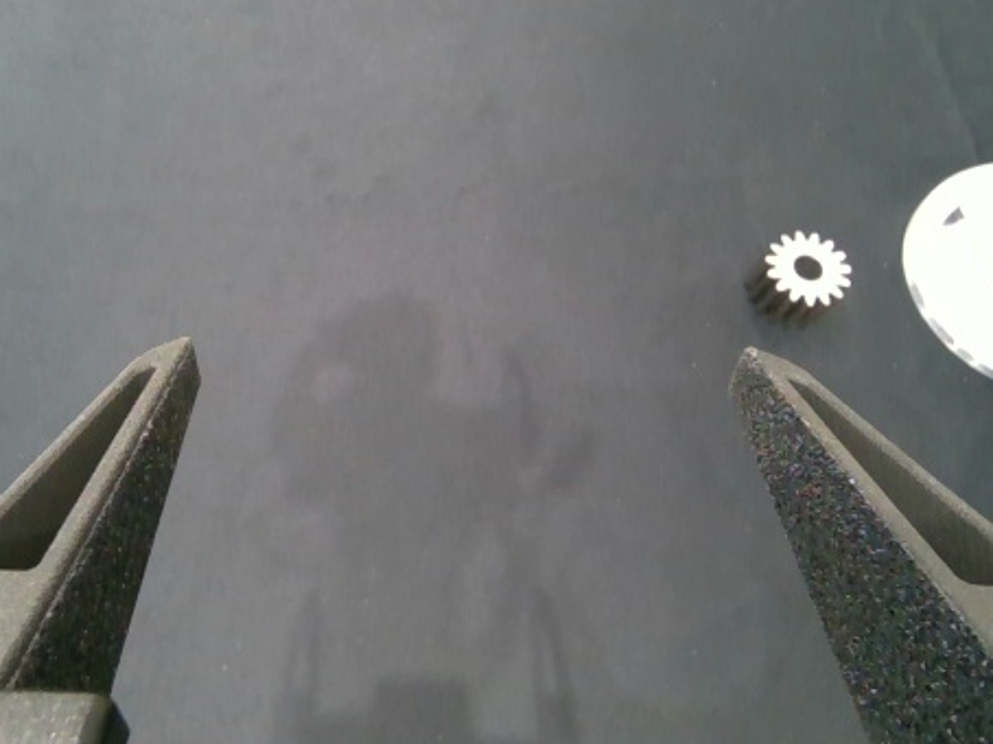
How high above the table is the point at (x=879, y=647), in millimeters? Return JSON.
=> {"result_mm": 254}
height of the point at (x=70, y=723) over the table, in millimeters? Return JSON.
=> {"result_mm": 278}
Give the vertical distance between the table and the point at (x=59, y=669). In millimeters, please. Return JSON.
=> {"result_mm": 266}
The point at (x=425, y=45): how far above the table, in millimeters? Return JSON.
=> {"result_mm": 0}
